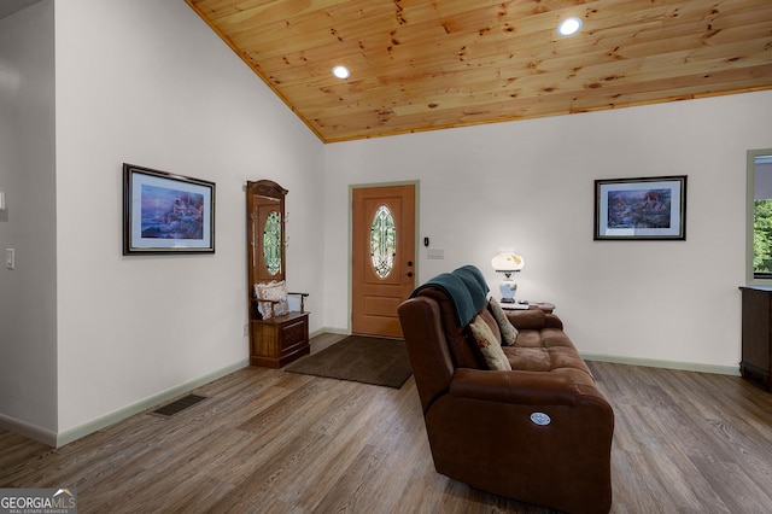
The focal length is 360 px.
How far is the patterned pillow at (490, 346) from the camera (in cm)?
199.8
